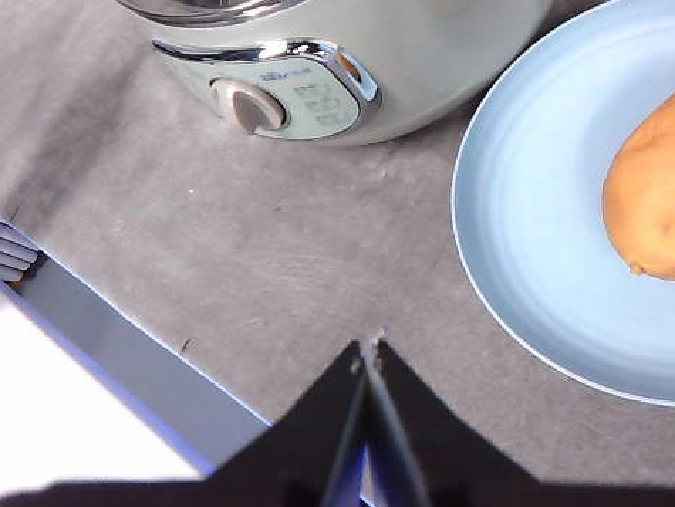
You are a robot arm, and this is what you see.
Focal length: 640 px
[request] Quick one: pixel (246, 244) nearer the lens than the steamer at (371, 23)? Answer in JSON.
[reply] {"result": false}
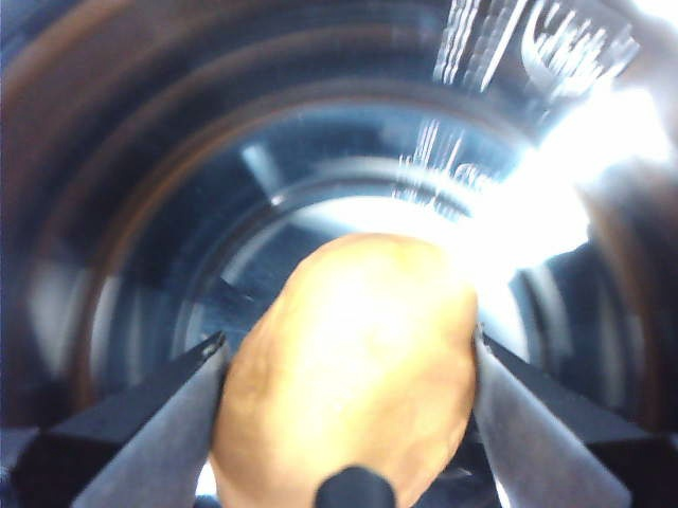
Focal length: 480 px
[request] Quick one: the brown-orange potato at (350, 369) nearer the lens than pixel (96, 197)? Answer in JSON.
[reply] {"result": true}
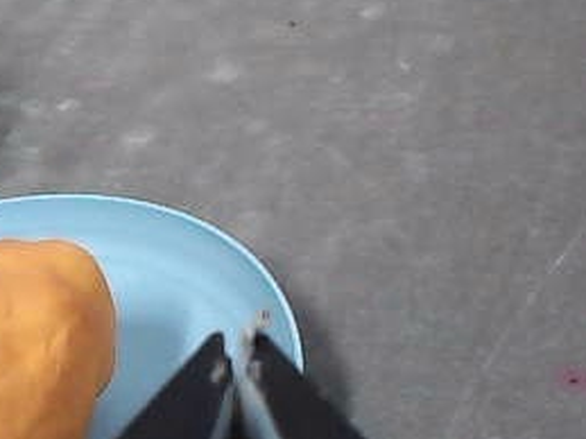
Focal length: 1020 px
[request] Quick one: pixel (236, 148) nearer the lens than pixel (562, 279)? Answer in JSON.
[reply] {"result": false}
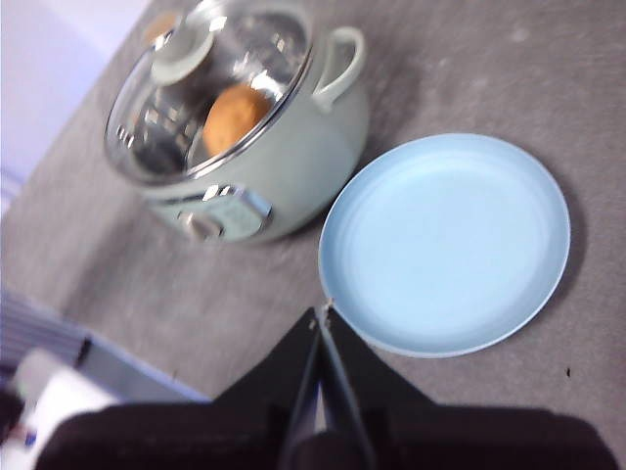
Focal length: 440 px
[request] Quick one: pixel (168, 323) nearer the lens than the plate at (445, 240)? Answer in JSON.
[reply] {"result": false}
